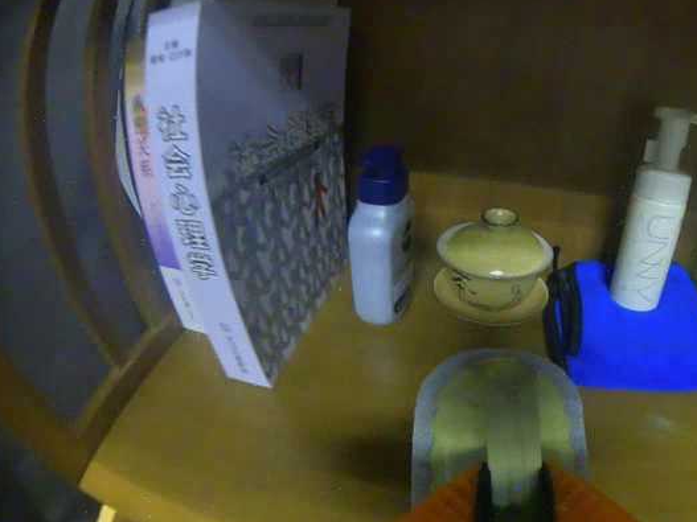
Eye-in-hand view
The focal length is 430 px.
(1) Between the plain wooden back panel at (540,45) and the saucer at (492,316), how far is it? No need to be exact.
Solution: 251 millimetres.
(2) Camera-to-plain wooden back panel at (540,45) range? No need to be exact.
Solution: 282 millimetres.
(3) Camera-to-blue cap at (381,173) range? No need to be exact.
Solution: 258 millimetres.
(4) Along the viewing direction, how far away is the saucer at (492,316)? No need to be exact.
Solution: 299 millimetres.
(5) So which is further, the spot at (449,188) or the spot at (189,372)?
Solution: The spot at (449,188).
